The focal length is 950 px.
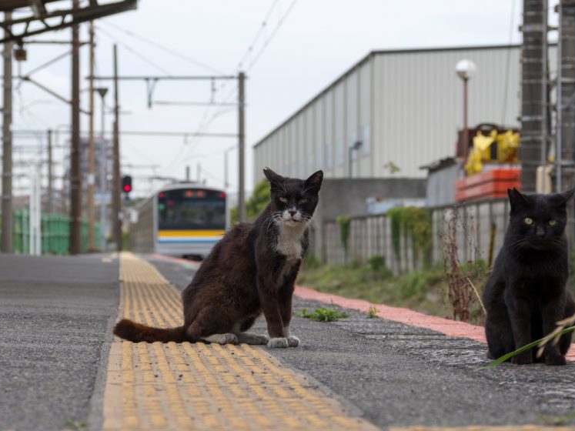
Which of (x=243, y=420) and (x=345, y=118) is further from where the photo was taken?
(x=345, y=118)

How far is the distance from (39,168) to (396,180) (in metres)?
14.8

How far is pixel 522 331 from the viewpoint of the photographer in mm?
5266

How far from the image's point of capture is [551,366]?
17.5 feet

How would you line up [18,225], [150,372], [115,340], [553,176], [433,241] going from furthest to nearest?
1. [18,225]
2. [433,241]
3. [553,176]
4. [115,340]
5. [150,372]

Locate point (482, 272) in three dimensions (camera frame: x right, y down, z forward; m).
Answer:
(2.31, 0.67, 11.25)

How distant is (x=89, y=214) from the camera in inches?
1917

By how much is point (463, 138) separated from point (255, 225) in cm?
1959

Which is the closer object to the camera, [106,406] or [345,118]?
[106,406]

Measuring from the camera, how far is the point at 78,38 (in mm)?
34560

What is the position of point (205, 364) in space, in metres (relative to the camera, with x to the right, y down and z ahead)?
(-0.45, 0.83, 5.29)

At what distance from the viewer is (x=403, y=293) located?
17336 millimetres

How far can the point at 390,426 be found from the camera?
357cm

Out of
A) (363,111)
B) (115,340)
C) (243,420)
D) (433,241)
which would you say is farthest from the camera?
(363,111)

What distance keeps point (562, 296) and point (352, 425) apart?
2135 millimetres

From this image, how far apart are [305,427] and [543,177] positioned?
359 inches

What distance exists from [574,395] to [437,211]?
13.7 metres

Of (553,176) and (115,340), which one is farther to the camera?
(553,176)

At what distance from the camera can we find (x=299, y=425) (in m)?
3.57

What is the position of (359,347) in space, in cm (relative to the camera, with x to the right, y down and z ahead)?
(49, 91, 656)

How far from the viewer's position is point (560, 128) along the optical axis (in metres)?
12.2

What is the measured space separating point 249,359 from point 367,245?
57.2 ft

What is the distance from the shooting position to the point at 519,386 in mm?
4589
